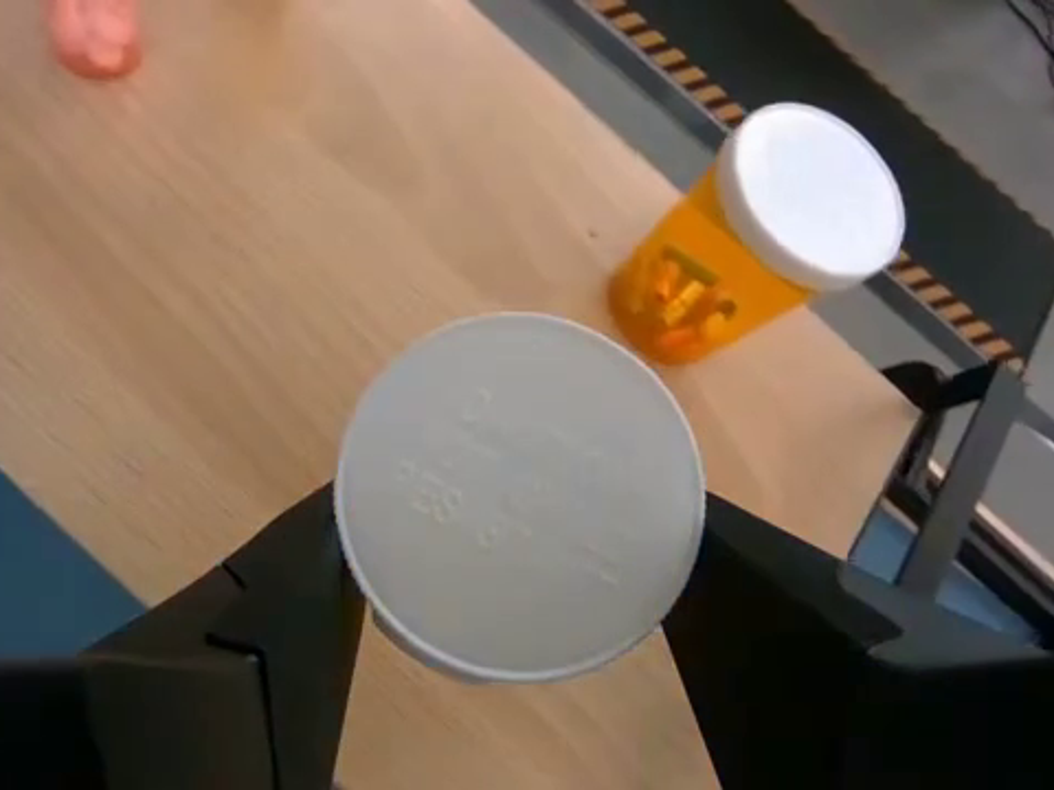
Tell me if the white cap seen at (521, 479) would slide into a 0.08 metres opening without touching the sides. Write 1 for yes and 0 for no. 1
